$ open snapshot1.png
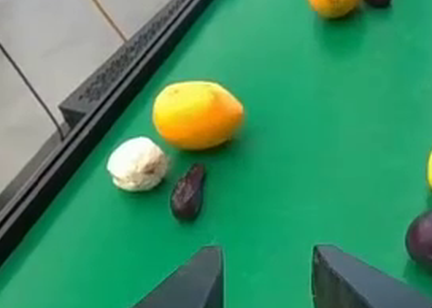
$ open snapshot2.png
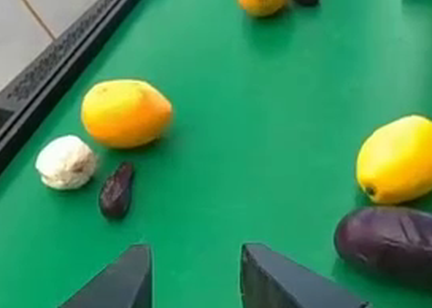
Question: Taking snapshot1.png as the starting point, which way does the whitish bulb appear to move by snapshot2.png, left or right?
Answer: left

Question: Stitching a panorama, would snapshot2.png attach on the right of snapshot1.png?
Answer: yes

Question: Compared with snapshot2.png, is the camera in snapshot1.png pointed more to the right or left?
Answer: left

